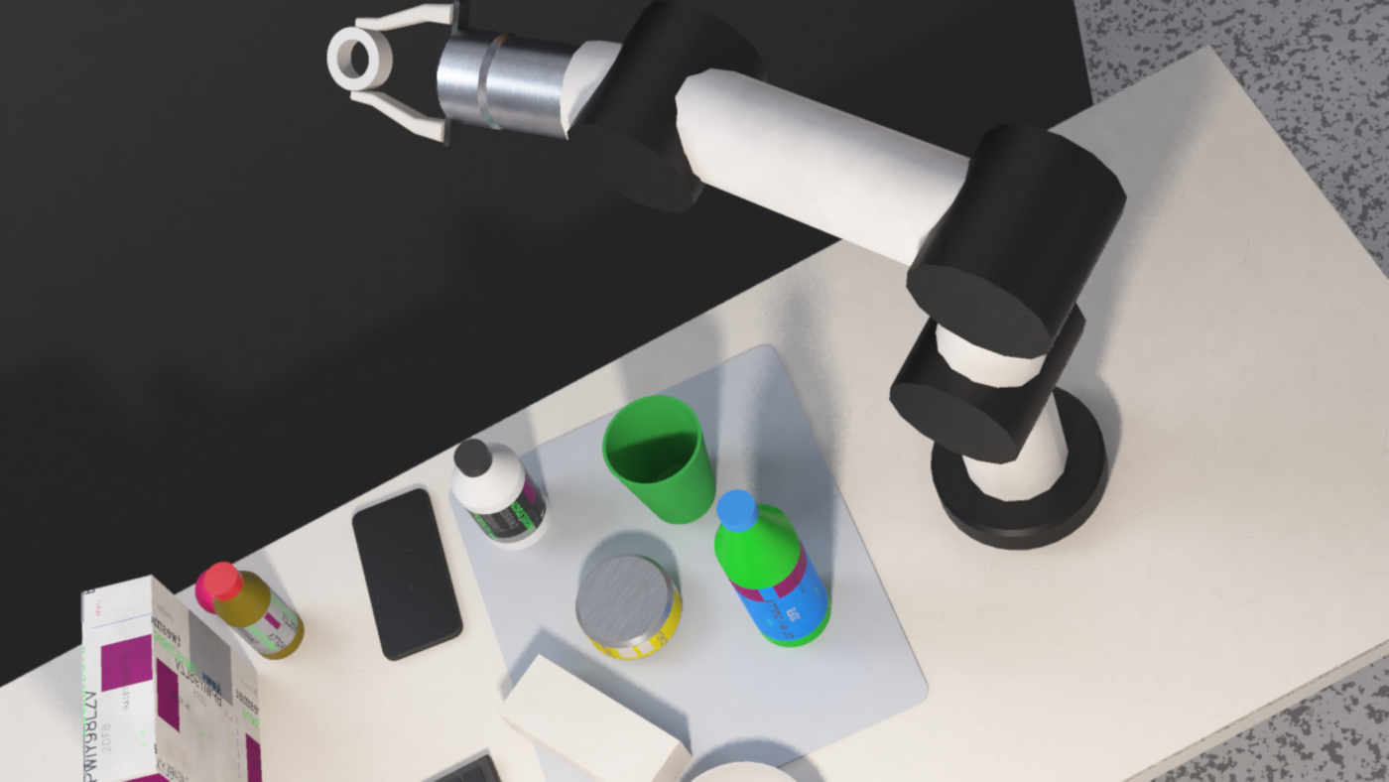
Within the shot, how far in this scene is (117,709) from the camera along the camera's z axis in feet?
6.099

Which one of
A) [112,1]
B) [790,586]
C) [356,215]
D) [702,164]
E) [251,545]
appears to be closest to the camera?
[702,164]

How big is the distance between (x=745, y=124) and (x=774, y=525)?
0.319m

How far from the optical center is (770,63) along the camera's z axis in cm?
248.1

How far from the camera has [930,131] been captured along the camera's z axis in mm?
2689

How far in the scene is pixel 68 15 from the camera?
80.57 inches

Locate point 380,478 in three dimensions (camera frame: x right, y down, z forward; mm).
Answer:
(-364, 102, 2772)

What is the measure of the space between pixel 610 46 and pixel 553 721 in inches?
21.58

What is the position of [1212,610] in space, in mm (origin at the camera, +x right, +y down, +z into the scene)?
(410, 174, 1893)

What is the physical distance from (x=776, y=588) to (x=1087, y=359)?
361 mm

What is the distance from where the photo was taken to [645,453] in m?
2.043

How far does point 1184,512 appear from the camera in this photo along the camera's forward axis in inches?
76.33

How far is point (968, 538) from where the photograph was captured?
1.976 metres

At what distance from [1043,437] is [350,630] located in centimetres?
63.3

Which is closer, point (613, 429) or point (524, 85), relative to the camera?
point (524, 85)

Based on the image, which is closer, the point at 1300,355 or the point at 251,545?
the point at 1300,355

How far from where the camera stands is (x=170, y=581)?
2.757 m
